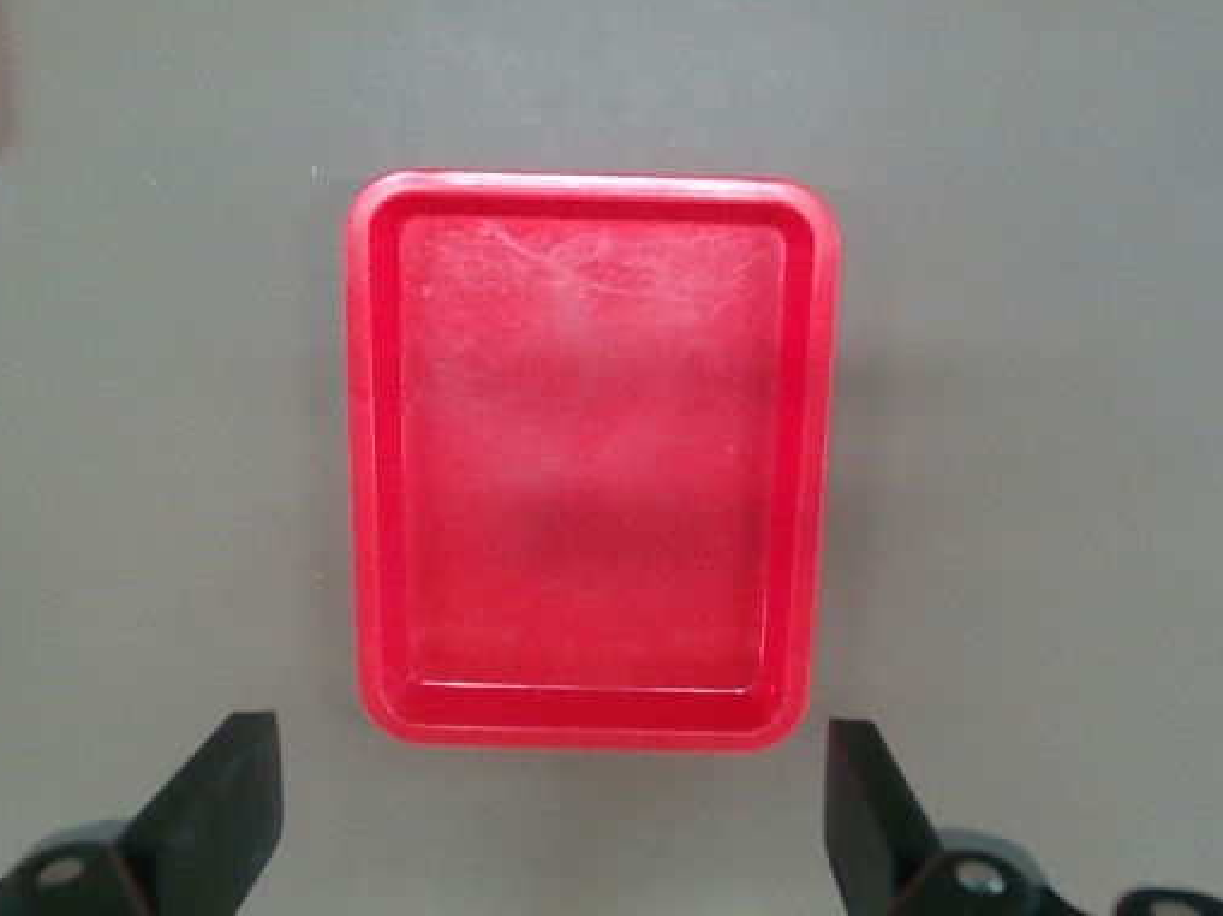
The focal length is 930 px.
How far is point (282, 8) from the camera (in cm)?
50.0
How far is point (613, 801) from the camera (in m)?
0.592
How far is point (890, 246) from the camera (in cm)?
52.3
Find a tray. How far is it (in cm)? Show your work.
Position in the image: (594, 458)
Opposite edges: (580, 746), (594, 176)
Size in pixels = sqrt((594 - 580)^2 + (746 - 176)^2) = 570 px
Actual size ≈ 33.0 cm
Distance = focal length * actual size / size in pixels = 930 * 33.0 / 570 = 53.8 cm
